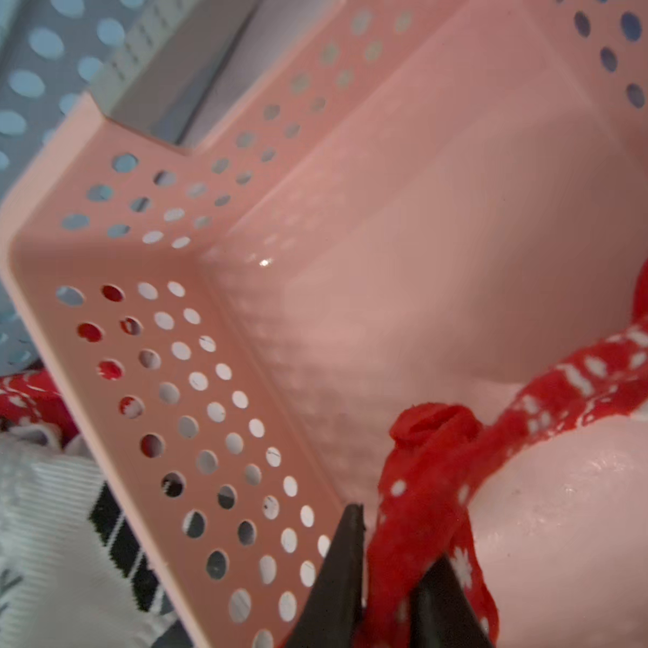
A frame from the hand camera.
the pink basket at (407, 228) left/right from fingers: 0.012 metres right.
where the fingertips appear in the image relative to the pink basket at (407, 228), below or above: Below.
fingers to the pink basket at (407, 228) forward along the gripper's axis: 0.104 metres.
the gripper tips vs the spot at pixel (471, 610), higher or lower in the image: Higher.
